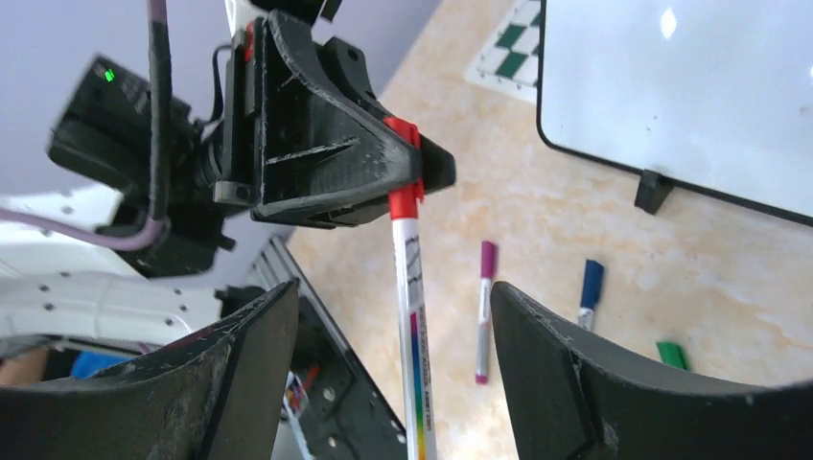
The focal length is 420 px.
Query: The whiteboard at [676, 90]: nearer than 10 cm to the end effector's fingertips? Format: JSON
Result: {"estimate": false}
